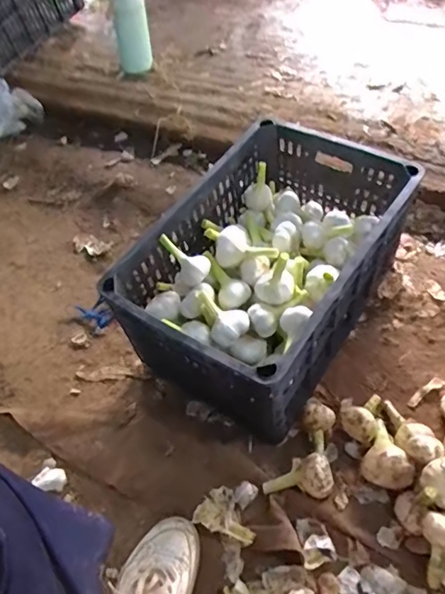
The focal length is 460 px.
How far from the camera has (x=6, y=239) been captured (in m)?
1.03

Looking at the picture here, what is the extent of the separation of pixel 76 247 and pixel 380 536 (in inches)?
32.06

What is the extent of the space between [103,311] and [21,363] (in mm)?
179

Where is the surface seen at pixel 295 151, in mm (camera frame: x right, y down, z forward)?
(132, -262, 829)

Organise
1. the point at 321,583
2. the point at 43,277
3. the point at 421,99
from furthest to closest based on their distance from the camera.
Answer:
the point at 421,99 → the point at 43,277 → the point at 321,583

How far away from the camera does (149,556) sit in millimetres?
604

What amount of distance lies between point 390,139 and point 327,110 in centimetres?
17.4

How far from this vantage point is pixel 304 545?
23.93 inches

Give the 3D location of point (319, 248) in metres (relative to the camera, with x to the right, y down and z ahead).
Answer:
(0.157, -0.079, 0.750)

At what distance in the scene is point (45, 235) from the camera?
1.07m

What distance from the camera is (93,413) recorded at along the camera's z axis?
77.5 cm

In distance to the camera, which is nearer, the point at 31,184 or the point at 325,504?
the point at 325,504

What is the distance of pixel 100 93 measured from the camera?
1163mm

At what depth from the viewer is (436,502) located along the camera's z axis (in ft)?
1.91

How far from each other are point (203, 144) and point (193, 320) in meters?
0.59

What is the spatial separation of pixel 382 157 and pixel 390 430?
1.444 feet

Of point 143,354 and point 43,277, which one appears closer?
point 143,354

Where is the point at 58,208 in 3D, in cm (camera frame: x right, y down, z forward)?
(-40.4, -21.7, 113.6)

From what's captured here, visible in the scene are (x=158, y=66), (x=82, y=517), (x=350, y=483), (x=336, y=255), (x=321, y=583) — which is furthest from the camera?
(x=158, y=66)

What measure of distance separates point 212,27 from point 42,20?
51.8 cm

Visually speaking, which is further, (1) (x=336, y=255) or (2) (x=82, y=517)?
(1) (x=336, y=255)

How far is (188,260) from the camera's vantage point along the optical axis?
699 millimetres

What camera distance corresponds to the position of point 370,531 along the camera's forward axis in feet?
2.04
